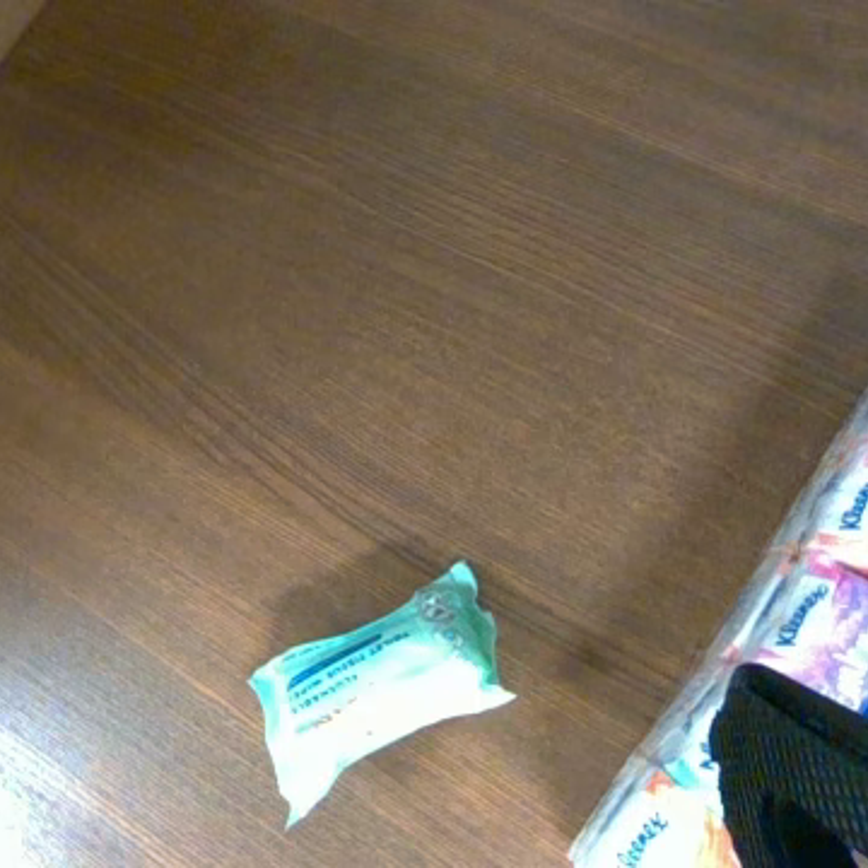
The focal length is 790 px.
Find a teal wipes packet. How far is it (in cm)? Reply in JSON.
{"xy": [355, 688], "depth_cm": 34.4}
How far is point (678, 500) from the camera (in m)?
0.380
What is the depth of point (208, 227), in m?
0.475
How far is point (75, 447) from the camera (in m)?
0.449
